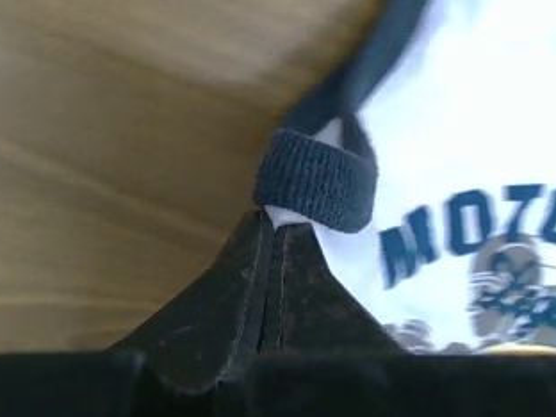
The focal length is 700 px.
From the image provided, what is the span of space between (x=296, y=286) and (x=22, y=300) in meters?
0.152

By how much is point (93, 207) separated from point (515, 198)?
16.0cm

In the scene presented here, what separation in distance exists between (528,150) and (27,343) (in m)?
0.194

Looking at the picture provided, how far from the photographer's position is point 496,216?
0.272m

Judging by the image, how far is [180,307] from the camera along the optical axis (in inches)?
3.73

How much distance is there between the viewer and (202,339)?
8.3 centimetres

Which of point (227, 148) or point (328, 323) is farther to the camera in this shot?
point (227, 148)

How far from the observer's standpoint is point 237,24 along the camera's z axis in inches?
8.84

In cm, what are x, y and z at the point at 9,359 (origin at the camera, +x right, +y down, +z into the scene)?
(-1.3, 0.7, 3.6)

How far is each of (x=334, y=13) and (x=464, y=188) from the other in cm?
8.5

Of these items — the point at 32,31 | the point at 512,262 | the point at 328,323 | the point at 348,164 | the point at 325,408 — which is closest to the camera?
the point at 325,408

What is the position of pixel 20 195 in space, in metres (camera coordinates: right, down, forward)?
(-0.079, -0.004, 0.218)

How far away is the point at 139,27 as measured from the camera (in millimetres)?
216

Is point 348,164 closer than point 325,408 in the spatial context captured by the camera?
No

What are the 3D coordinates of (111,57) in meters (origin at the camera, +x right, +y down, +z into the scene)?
(-0.052, -0.047, 0.216)

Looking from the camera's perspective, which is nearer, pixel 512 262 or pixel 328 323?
pixel 328 323

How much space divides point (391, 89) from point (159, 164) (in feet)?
0.281

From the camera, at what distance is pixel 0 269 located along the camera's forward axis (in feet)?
0.728

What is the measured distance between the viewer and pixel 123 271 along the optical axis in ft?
0.768

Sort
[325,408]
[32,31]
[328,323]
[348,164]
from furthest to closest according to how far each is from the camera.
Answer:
[32,31] > [348,164] > [328,323] > [325,408]

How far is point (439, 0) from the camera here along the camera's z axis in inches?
9.58

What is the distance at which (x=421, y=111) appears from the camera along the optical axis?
252mm

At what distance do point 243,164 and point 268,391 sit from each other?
0.199 metres
